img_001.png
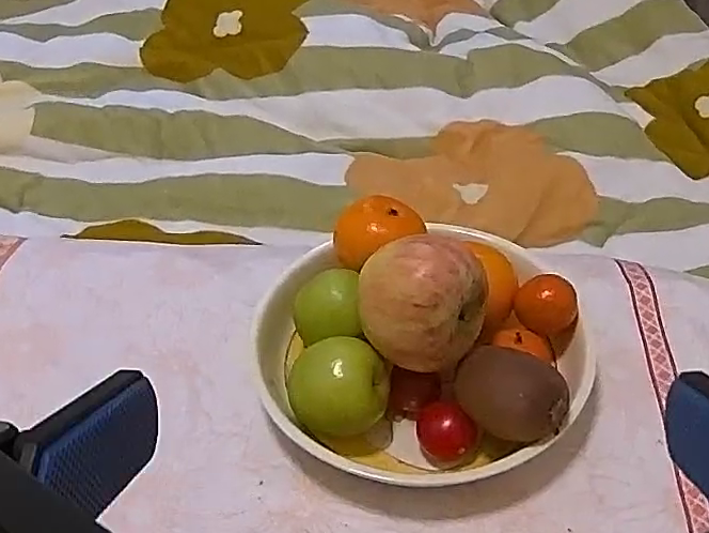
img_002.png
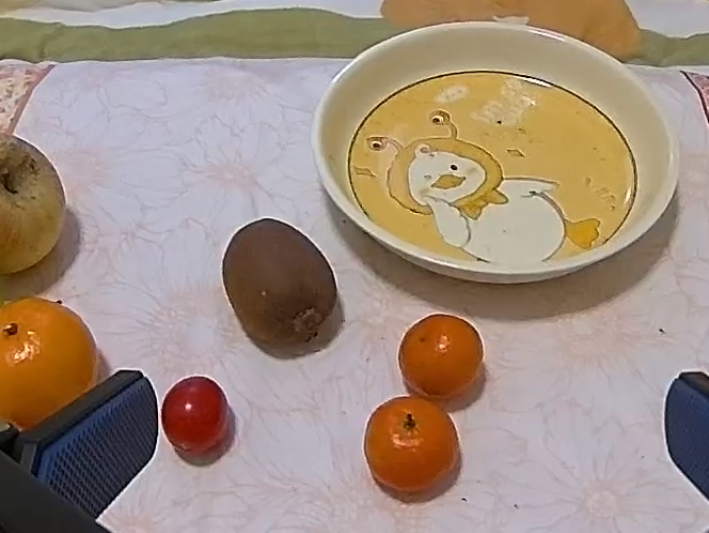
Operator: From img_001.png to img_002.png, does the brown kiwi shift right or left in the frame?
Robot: left
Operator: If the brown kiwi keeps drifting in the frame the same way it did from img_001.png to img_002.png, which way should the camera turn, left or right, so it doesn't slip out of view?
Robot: left
